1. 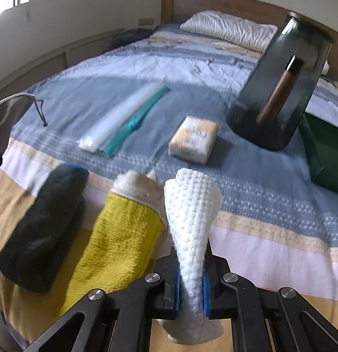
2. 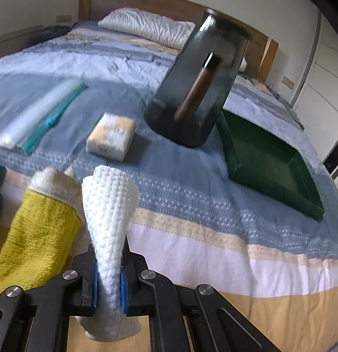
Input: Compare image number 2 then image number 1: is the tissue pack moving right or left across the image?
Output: right
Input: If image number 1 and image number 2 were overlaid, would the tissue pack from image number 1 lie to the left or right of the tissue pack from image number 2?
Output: right
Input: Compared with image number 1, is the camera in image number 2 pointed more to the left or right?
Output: right
